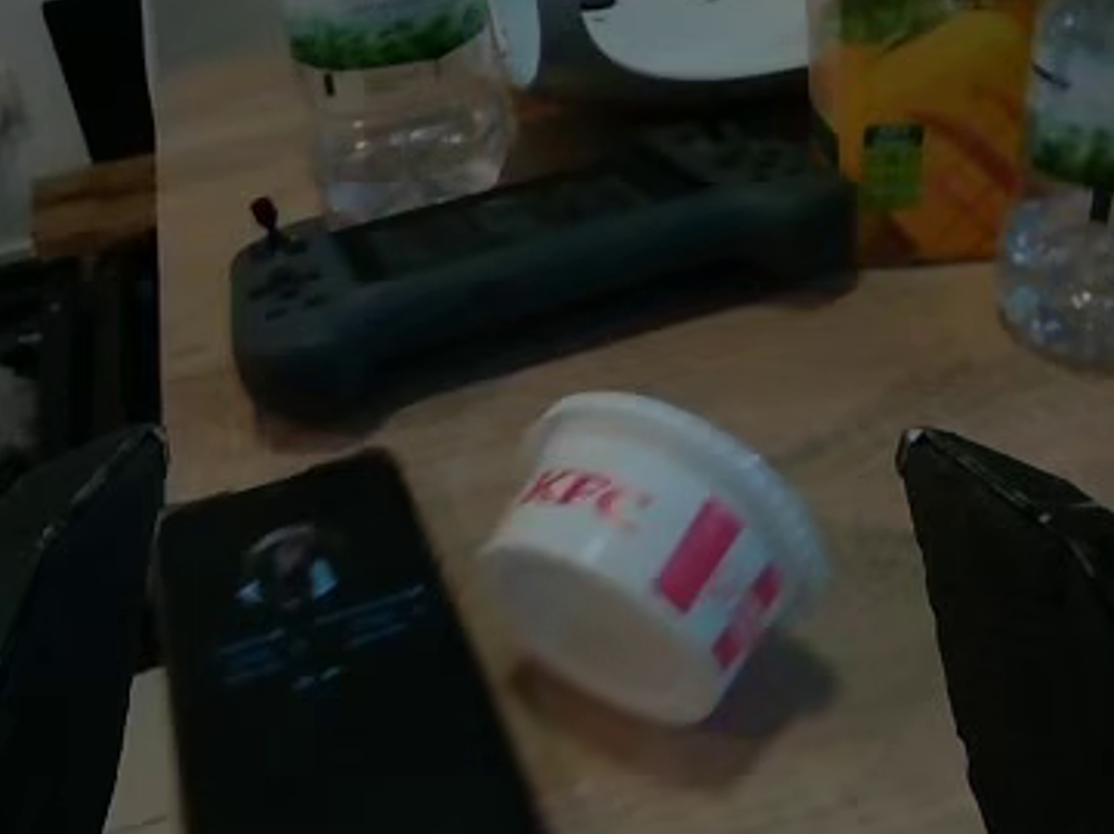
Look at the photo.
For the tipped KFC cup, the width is 6 cm.
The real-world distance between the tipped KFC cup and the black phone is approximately 8 cm.
